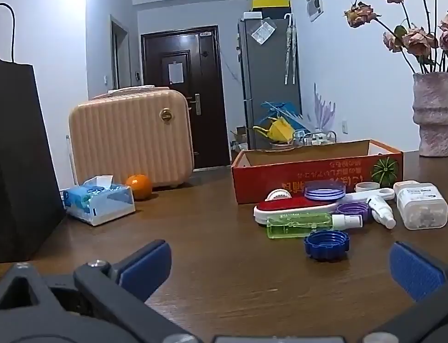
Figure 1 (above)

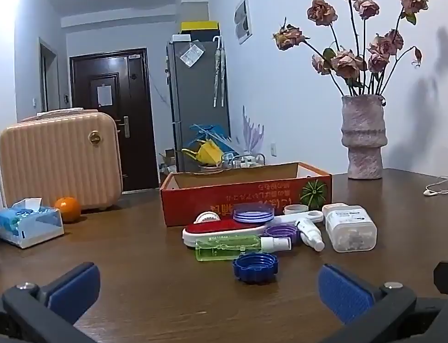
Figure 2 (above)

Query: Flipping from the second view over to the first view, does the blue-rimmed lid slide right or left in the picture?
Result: right
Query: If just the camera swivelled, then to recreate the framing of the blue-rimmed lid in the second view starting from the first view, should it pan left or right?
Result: right
